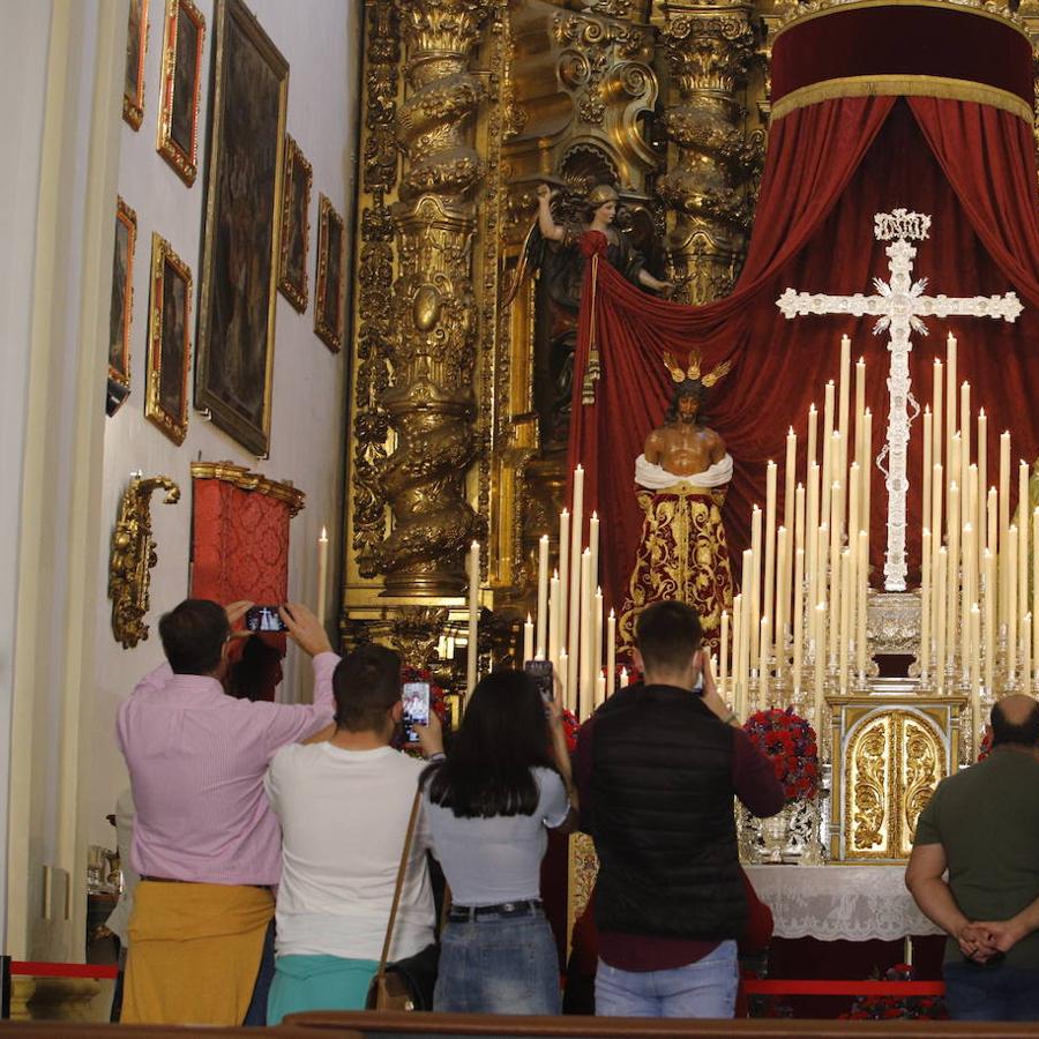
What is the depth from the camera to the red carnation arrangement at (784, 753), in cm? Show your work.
Edge pixels: (760, 710), (813, 799)
Real span across the view ~ 38.0 cm
Span in pixels = sqrt((813 - 760)**2 + (799 - 710)**2) = 104 px
Focal length ~ 2220 px
Distance = focal length * real span / span in pixels = 2220 * 38.0 / 104 = 811.2 cm
